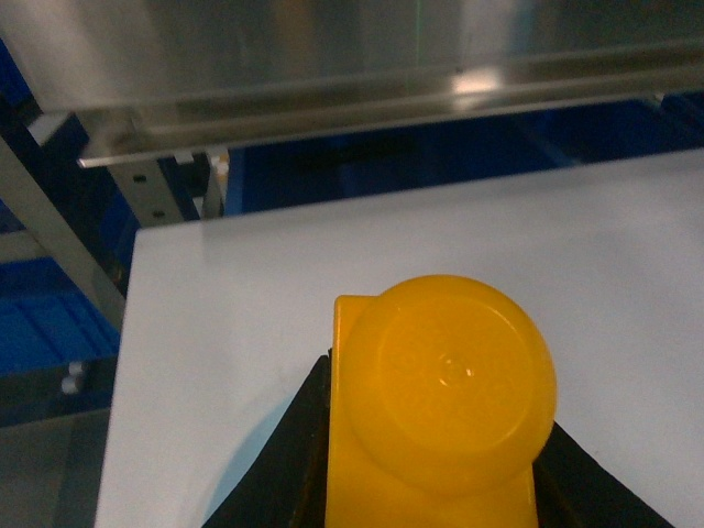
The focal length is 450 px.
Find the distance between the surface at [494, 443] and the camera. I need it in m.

0.06 m

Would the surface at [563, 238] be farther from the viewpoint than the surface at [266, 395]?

yes

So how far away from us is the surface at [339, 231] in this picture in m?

0.34 m

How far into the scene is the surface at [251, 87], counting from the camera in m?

0.24 m

